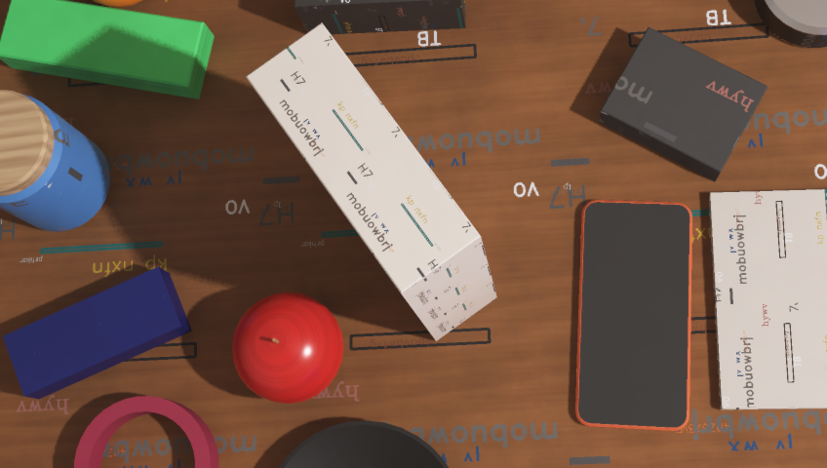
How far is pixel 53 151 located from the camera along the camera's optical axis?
0.845 m

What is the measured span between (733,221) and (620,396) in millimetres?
146

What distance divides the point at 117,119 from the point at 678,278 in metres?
0.432

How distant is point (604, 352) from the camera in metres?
0.876

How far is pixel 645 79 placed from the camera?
0.890 m

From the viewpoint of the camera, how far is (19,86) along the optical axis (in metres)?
0.971

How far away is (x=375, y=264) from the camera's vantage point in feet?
2.998

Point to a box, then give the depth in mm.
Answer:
(682, 103), 884 mm

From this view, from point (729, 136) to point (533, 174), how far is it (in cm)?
14.0

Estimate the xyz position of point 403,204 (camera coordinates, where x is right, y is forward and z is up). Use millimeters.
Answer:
(-6, 694, 16)

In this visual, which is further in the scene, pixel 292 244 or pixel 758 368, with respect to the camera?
pixel 292 244

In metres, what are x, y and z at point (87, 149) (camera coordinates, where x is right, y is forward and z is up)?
(-0.233, 0.901, 0.060)

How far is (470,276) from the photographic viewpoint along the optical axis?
76.8 cm

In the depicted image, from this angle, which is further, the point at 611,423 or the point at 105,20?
the point at 105,20

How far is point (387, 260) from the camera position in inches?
27.10

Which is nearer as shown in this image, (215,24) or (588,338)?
(588,338)

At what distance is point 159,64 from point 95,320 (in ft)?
0.630

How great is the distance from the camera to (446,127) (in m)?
0.929

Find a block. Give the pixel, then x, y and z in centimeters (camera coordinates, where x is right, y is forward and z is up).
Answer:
(107,46), at (-22.6, 93.5, 13.9)
